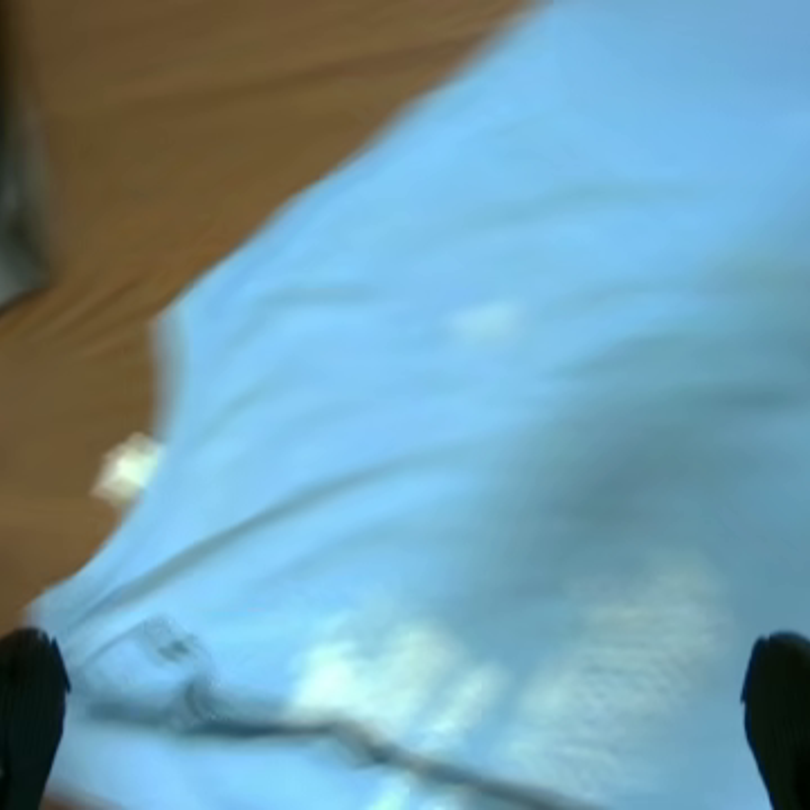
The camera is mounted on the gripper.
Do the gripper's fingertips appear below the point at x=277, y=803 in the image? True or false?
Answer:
False.
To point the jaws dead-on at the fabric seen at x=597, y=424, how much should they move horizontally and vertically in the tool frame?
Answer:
7.6 cm right and 5.7 cm down.
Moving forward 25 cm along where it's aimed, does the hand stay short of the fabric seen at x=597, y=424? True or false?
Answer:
False.
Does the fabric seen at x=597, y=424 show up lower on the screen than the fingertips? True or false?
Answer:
False.
